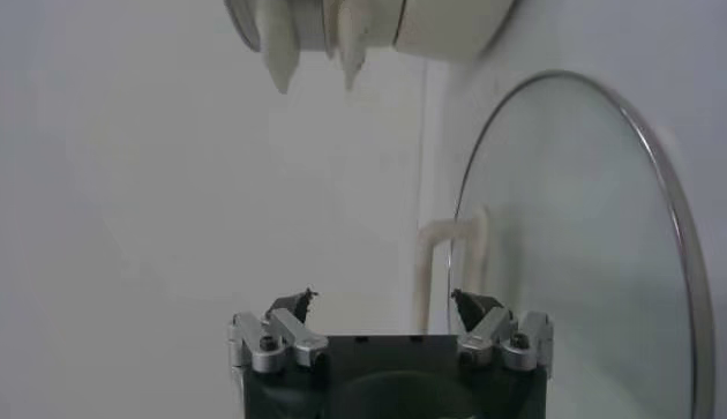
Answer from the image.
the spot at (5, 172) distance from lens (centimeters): 54.9
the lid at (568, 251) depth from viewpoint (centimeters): 22.0
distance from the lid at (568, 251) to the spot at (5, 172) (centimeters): 72.7
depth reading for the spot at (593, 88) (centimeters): 20.2
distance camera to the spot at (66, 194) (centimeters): 56.0
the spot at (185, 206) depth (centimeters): 58.2
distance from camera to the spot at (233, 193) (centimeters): 59.0
